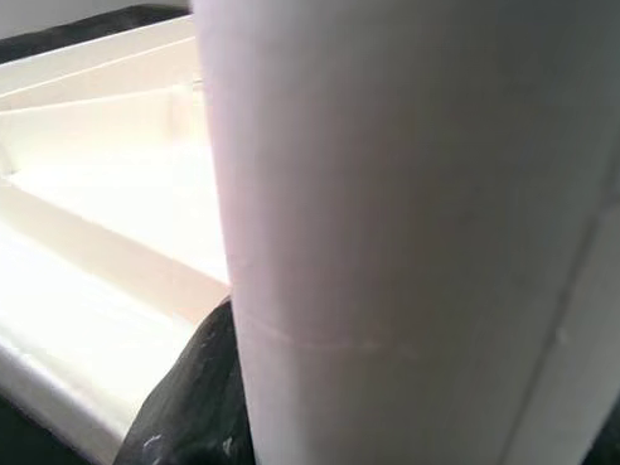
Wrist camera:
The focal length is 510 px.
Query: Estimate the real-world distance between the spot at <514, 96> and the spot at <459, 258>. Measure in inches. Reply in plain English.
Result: The distance from the spot at <514, 96> to the spot at <459, 258> is 0.7 inches.
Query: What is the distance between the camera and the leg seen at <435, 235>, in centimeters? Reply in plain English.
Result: The estimated depth of the leg seen at <435, 235> from the camera is 5.2 centimeters.
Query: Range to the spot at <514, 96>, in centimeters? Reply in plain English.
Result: In this image, the depth of the spot at <514, 96> is roughly 4.5 centimeters.
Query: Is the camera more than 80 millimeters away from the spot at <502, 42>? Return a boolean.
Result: false
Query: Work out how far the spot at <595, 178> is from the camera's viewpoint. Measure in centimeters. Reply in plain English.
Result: Seen from the camera, the spot at <595, 178> lies at a depth of 4.8 centimeters.
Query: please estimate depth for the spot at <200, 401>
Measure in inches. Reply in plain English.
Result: The range from the camera to the spot at <200, 401> is 2.4 inches.
